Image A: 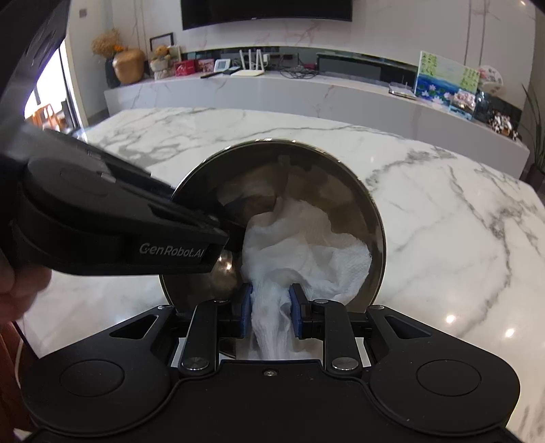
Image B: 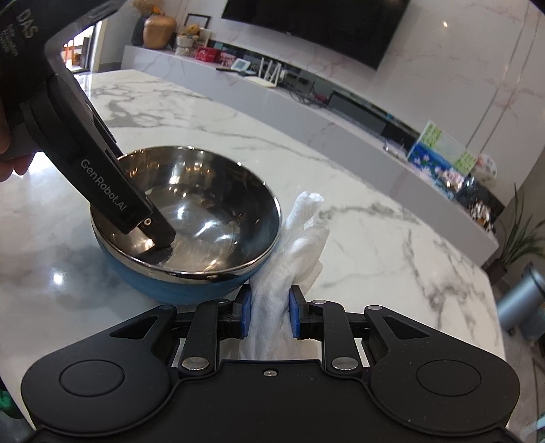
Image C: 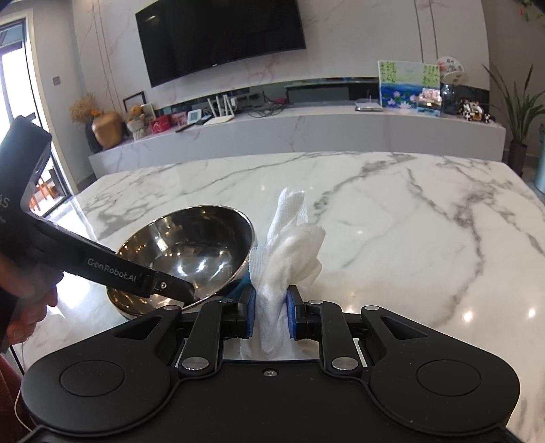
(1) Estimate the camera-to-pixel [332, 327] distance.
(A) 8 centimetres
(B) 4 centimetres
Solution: A
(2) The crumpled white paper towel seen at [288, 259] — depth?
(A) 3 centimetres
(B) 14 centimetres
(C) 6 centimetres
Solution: B
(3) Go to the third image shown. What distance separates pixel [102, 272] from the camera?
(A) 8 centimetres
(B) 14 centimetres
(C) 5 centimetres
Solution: B
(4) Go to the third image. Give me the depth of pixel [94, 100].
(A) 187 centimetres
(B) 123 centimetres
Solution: A
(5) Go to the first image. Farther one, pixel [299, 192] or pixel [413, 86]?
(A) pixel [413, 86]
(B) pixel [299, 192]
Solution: A
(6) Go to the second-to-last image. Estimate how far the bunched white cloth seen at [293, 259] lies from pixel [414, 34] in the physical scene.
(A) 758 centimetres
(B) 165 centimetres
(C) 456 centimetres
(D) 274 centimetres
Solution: B
